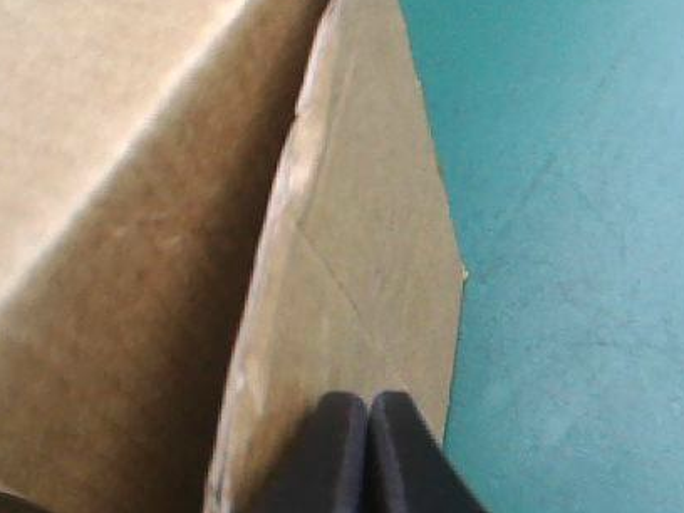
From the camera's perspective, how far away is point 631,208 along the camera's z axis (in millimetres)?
275

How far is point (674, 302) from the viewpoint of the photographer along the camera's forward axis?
264mm

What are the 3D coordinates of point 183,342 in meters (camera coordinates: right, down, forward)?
(-0.024, 0.013, 0.126)

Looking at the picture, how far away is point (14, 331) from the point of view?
3.78 inches

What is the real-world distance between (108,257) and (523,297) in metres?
0.192

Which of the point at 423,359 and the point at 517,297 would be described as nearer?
the point at 423,359

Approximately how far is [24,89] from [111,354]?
3.7 centimetres

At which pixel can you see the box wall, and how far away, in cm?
(74, 123), 10.6 cm

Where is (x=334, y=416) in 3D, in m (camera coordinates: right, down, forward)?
(-0.001, 0.021, 0.108)

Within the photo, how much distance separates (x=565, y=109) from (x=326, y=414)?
0.212m

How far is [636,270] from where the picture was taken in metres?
0.269

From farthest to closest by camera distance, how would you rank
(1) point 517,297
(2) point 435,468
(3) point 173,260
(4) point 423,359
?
(1) point 517,297, (4) point 423,359, (3) point 173,260, (2) point 435,468

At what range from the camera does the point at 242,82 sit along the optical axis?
119 mm

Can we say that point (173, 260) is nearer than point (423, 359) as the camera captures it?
Yes

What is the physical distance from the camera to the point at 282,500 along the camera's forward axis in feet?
0.291

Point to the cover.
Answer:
(384, 223)

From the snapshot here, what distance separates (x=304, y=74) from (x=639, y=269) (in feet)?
0.571

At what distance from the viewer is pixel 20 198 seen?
101 millimetres

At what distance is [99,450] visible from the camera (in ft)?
0.377
